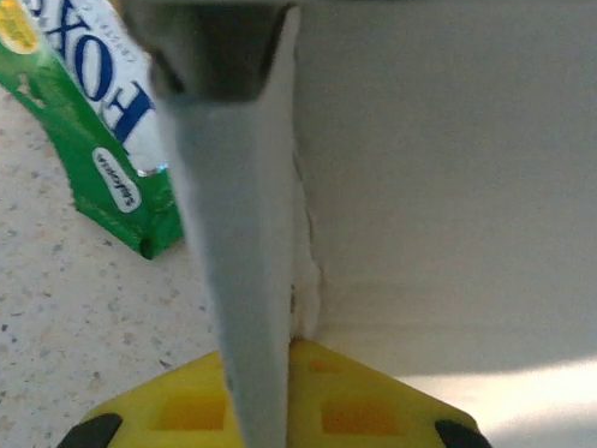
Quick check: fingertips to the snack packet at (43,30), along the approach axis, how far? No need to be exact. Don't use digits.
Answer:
Ten centimetres.
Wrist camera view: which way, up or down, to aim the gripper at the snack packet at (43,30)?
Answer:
Up.
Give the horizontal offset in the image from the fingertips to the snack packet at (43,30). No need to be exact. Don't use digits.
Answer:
Eight centimetres left.
